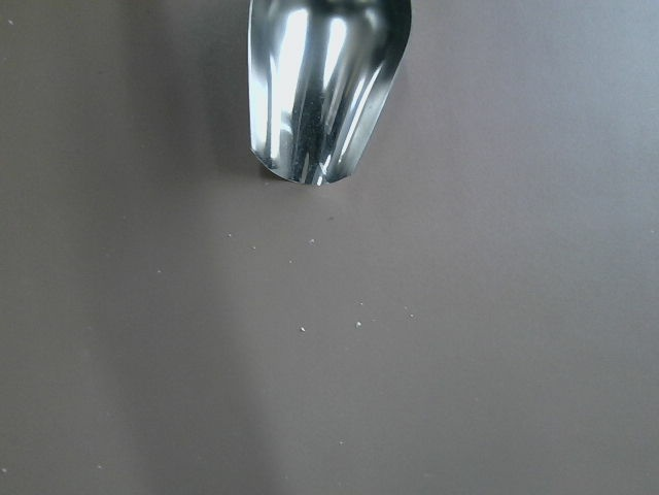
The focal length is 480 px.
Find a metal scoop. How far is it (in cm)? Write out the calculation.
Pixel: (325, 57)
Endpoints: (249, 92), (387, 92)
Span in the image = 387 - 249 = 138 px
Real span ≈ 8.6 cm
Depth = focal length * real span / span in the image = 480 * 8.6 / 138 = 29.9 cm
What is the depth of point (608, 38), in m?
0.332
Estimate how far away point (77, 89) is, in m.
0.316
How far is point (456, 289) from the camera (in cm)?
33.8
